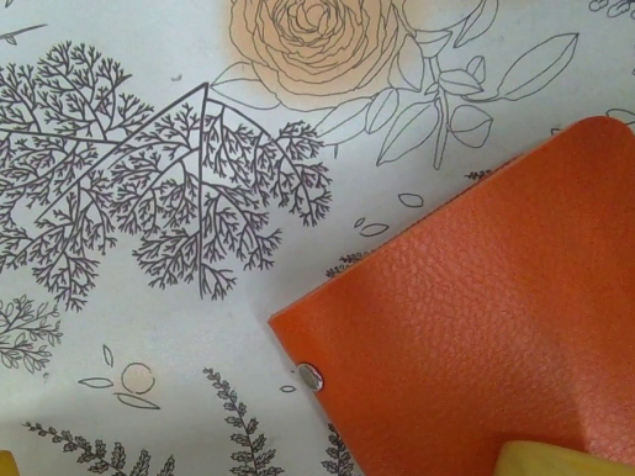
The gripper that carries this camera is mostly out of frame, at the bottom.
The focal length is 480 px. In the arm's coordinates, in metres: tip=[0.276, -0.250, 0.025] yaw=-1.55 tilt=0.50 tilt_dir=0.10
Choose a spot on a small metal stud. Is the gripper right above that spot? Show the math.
Small metal stud: pixel (311, 376)
Spot straight below the gripper: (259, 452)
Error right in the picture ≈ 0.011 m
Error up in the picture ≈ 0.019 m
Picture right, in the arm's axes = (cos(yaw), sin(yaw)) = (cos(-1.55), sin(-1.55)) = (0.021, -1.000)
Picture up, in the arm's axes = (-sin(yaw), cos(yaw)) = (1.000, 0.021)
Move = error right × picture right + error up × picture up = 0.011 × (0.021, -1.000) + 0.019 × (1.000, 0.021) = (0.019, -0.011) m
New position = tip + move = (0.276, -0.250) + (0.019, -0.011) = (0.295, -0.261) m
Distance to move = √(0.019² + (-0.011)²) = 0.022 m
Lined up (within 0.02 m)? 0.022 ≥ 0.02, so no
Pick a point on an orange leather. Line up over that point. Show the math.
Orange leather: pixel (483, 331)
Spot straight below the gripper: (259, 452)
Error right in the picture ≈ 0.044 m
Error up in the picture ≈ 0.027 m
Picture right, in the arm's axes = (cos(yaw), sin(yaw)) = (cos(-1.55), sin(-1.55)) = (0.021, -1.000)
Picture up, in the arm's axes = (-sin(yaw), cos(yaw)) = (1.000, 0.021)
Move = error right × picture right + error up × picture up = 0.044 × (0.021, -1.000) + 0.027 × (1.000, 0.021) = (0.028, -0.043) m
New position = tip + move = (0.276, -0.250) + (0.028, -0.043) = (0.304, -0.293) m
Distance to move = √(0.028² + (-0.043)²) = 0.051 m
Already lined up (within 0.02 m)? 0.051 ≥ 0.02, so no
